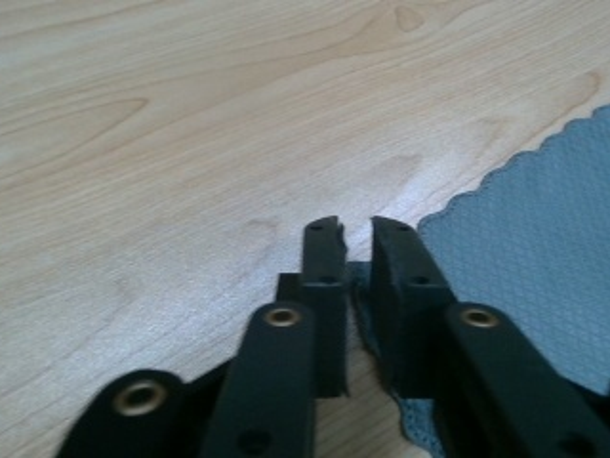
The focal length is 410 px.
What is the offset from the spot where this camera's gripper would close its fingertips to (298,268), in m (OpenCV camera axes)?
(-0.015, 0.004, 0.002)

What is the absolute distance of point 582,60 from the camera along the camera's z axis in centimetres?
15.4

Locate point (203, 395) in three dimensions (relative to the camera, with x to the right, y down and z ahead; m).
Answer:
(-0.015, 0.025, 0.062)

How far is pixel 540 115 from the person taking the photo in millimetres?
141

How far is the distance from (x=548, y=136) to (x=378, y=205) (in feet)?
0.217

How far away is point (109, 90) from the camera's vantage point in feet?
0.467

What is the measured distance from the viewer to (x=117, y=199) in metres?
0.123

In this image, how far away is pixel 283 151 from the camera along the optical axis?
0.132m

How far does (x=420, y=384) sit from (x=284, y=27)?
138 mm

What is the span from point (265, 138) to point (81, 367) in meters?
0.083

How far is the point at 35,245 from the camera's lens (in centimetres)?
11.5

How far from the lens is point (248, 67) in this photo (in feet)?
0.488

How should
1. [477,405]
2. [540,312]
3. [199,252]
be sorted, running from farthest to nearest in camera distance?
[199,252]
[540,312]
[477,405]

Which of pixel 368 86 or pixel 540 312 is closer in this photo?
pixel 540 312

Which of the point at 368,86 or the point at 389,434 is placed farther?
the point at 368,86

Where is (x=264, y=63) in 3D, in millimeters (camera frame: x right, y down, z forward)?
(-15, -60, 150)

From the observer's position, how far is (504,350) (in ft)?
0.199

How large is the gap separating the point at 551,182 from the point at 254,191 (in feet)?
0.302

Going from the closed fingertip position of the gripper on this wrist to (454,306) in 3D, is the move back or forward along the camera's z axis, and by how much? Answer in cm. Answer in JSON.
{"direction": "back", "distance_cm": 4.1}

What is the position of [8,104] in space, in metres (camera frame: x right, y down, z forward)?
(-0.099, -0.042, 0.138)

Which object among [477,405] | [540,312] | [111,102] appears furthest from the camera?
[111,102]

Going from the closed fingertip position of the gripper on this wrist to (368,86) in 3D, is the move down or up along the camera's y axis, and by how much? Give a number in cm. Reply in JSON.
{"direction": "up", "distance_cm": 5.7}

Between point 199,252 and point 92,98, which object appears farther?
point 92,98

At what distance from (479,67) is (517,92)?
17mm

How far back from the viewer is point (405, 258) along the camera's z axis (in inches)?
3.14

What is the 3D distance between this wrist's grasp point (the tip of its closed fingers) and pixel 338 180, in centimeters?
2.6
